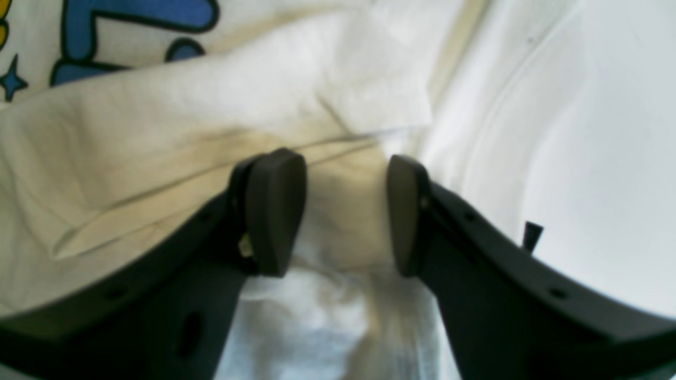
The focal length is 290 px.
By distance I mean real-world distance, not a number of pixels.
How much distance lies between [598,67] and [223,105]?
187 millimetres

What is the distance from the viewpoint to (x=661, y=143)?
5.77 inches

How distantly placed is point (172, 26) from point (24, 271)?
14.4 centimetres

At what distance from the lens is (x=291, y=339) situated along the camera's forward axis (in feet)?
0.47

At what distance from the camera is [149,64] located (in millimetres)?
140

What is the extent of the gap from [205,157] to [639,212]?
0.23m

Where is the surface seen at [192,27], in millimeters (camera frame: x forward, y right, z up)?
(140, -71, 79)

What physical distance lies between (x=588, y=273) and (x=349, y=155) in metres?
0.14

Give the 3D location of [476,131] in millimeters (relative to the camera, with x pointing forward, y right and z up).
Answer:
(148, 70, 30)

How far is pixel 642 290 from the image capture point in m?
0.16

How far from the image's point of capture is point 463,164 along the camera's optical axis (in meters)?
0.15

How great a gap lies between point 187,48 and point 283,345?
0.504 ft

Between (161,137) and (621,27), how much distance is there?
0.23 meters

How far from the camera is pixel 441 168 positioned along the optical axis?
14.9 cm

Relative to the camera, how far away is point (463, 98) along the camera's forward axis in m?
0.14

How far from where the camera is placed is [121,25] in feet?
0.46

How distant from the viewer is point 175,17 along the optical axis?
0.457ft

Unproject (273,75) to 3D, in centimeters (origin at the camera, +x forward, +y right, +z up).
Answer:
(13.6, -3.0, 5.4)
